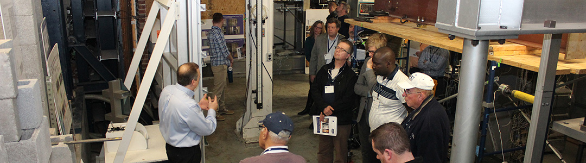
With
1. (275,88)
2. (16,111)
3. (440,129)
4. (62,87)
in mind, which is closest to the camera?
(16,111)

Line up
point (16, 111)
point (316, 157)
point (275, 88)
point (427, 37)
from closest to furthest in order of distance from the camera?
point (16, 111) → point (427, 37) → point (316, 157) → point (275, 88)

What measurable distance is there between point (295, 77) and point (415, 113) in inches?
279

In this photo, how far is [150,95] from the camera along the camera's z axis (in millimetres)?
7020

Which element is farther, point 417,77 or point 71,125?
point 71,125

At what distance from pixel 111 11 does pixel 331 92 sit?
3.37 meters

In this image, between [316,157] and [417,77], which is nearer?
[417,77]

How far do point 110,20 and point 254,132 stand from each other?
8.22 ft

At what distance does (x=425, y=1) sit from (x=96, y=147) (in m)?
4.69

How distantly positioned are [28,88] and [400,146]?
2.02m

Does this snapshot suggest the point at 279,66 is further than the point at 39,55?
Yes

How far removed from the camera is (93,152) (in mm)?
5914

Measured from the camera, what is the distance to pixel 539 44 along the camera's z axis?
3.66m

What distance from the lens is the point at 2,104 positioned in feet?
6.20

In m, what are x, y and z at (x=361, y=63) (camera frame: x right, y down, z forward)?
(0.95, -0.25, 6.11)

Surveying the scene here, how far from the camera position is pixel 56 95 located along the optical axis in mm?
3994

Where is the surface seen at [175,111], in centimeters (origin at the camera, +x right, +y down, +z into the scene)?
(-97, 25, 362)

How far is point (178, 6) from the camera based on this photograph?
386 cm

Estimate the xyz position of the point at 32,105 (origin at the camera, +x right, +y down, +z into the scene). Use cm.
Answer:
(-124, 11, 208)

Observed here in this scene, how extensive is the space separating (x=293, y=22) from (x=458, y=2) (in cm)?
981

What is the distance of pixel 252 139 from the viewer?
19.9 ft

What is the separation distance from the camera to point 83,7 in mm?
6219

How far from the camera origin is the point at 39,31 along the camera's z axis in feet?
12.3
